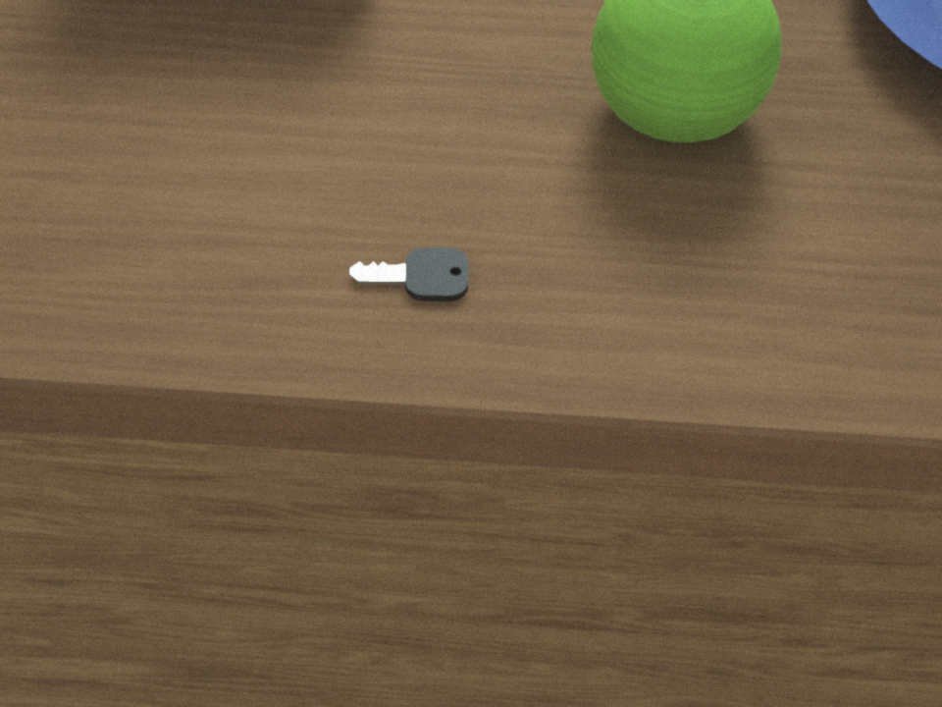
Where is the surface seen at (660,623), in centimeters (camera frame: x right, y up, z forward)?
(18.0, -25.6, 124.6)

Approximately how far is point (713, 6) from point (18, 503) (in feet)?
3.448

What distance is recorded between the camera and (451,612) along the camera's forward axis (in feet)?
4.093

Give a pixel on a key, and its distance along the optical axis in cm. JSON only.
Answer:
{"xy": [421, 274], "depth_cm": 44.5}

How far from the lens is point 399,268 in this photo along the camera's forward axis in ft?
1.466

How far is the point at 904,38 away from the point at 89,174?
0.310 metres

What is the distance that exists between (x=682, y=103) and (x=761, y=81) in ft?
0.099

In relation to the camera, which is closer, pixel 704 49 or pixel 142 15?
pixel 704 49

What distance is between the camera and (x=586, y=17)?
21.09 inches

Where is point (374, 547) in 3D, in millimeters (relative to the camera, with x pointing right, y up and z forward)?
(-95, -190, 1288)

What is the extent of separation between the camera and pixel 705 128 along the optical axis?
0.463m

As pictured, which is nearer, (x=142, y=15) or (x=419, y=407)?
(x=419, y=407)

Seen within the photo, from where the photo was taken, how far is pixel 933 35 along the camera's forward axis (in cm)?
51.7

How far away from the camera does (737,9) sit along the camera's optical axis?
44.7cm

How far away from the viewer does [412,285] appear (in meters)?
0.442

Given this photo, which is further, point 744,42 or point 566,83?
point 566,83

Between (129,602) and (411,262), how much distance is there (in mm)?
895

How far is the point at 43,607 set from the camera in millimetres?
1241
